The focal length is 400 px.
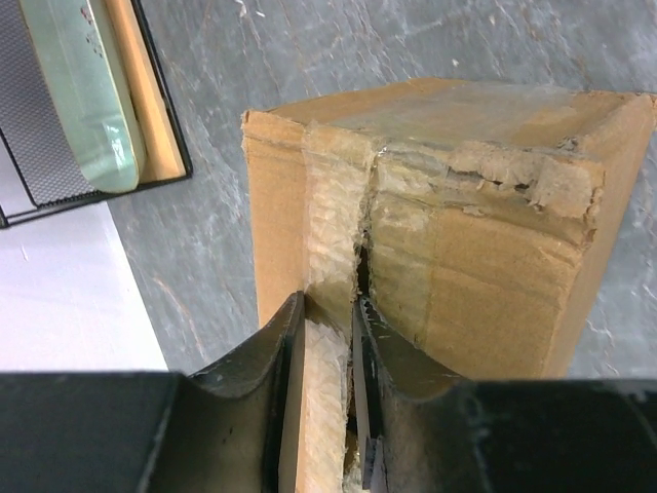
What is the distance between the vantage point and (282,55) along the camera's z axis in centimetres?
28.3

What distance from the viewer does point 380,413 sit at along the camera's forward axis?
7.8cm

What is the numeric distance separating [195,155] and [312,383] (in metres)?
0.297

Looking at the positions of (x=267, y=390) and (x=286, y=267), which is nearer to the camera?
(x=267, y=390)

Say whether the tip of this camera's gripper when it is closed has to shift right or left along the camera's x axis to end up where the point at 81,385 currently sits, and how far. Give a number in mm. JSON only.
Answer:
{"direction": "left", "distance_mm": 20}

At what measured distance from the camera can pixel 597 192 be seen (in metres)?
0.081

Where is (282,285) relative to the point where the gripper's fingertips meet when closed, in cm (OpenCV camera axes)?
(-1.8, -0.4, 0.7)

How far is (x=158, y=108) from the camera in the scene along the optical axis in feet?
1.213

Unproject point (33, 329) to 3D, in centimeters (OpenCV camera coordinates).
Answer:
(-37.4, 10.1, 49.5)

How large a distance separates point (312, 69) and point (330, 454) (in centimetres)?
23.4

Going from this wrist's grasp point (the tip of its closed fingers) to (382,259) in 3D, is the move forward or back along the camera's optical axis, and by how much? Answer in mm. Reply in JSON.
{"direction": "back", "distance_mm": 31}

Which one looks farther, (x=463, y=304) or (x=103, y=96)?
(x=103, y=96)

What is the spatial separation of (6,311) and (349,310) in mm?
525

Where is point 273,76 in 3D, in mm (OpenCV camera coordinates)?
(-45, -126, 294)

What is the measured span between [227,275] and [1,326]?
0.291m

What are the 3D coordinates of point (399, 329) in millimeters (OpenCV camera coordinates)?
(20, 25, 123)

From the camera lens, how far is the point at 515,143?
0.319 ft

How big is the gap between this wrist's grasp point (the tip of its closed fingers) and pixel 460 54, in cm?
15.5

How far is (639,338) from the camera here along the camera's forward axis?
0.214 meters

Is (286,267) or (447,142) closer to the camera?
(447,142)

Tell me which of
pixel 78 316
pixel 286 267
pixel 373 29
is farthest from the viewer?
pixel 78 316

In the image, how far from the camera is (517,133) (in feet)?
0.357

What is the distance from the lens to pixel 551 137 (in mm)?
104

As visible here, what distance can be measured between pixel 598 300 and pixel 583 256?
0.530 ft

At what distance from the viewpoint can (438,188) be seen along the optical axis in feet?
0.329

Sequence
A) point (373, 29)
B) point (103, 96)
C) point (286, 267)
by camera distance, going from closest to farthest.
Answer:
1. point (286, 267)
2. point (373, 29)
3. point (103, 96)

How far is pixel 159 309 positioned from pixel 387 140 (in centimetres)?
53.1
